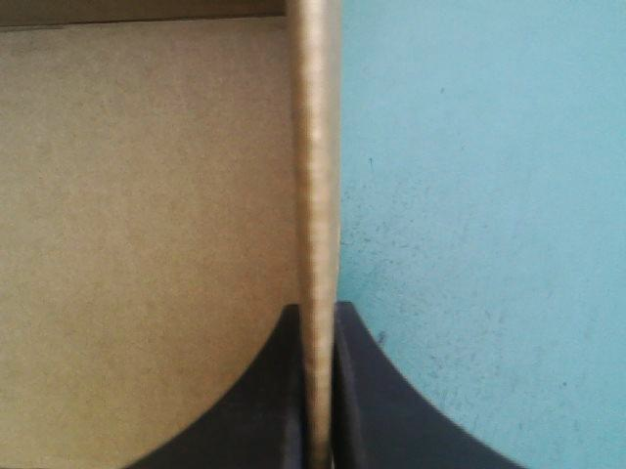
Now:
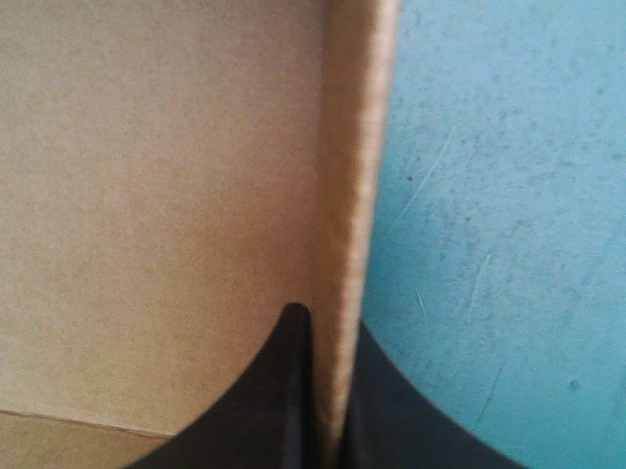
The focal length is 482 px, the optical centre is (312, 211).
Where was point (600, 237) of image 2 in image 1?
[358, 282]
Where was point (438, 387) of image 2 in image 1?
hidden
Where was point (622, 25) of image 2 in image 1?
[368, 175]
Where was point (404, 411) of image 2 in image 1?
on the gripper
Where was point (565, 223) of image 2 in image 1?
[340, 273]
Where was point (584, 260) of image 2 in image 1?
[350, 294]
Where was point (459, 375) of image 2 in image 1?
hidden
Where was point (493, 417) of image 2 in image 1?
hidden
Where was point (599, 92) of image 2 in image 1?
[357, 206]
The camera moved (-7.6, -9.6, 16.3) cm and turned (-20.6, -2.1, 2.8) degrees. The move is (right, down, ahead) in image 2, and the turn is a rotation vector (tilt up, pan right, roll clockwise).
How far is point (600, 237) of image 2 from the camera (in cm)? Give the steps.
In image 1: (358, 282)
Lens distortion: small
Corrected for the turn = (358, 282) rotated by (20.6, 2.1, -2.8) degrees = (376, 104)
Parallax in x = 376 - 600 = -224 px
Pixels from centre = 376 - 312 = 64 px
Depth = (focal length * move right - pixels from centre * move ahead) / parallax = (482 * (-7.6) - 64 * 16.3) / (-224) = (-3663.2 - 1043.2) / (-224) = -4706.4 / (-224) = 21.0 cm
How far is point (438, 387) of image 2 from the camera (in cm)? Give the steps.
In image 1: hidden, so can't triangulate
Depth: about 22.5 cm
